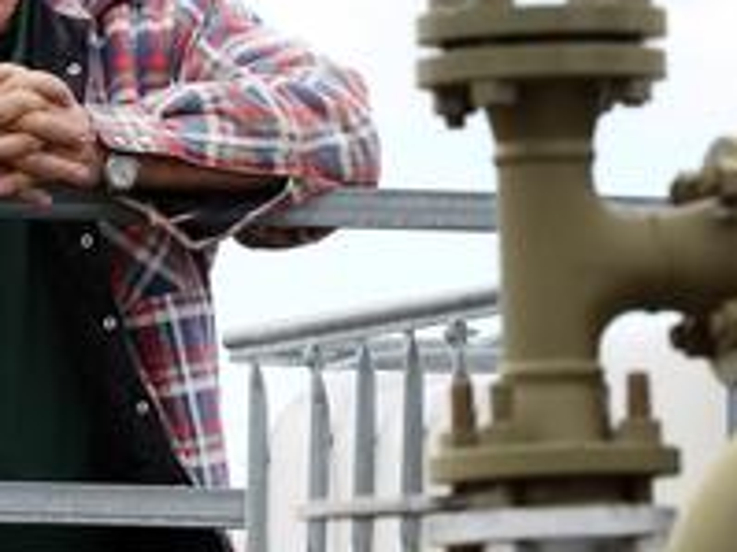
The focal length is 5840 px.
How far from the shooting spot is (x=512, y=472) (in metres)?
6.58

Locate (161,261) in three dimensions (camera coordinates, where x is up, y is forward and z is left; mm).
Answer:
(25, 9978, 353)

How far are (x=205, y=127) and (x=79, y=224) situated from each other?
379mm

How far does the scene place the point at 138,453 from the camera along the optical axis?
392 inches

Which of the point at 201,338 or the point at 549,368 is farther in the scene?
the point at 201,338

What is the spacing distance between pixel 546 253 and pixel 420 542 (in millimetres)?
2761

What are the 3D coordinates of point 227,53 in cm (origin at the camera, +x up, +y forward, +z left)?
(38, 1005, 24)

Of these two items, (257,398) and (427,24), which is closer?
(427,24)

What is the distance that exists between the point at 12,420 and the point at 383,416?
0.93 metres

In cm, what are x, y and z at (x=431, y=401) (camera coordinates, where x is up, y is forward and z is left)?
(-23, 1061, -11)

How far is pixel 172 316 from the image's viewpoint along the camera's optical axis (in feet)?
32.8

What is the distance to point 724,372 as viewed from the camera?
6.95 meters

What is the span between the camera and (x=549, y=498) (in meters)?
6.61

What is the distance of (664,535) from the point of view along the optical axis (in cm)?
664

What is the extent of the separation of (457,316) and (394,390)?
140 centimetres

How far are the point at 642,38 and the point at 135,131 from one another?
310cm

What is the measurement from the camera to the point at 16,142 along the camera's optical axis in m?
9.55

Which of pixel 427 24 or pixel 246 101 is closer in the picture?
pixel 427 24

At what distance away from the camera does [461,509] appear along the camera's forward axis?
6656 millimetres

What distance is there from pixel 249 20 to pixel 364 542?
3.93 feet

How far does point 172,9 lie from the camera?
10147mm
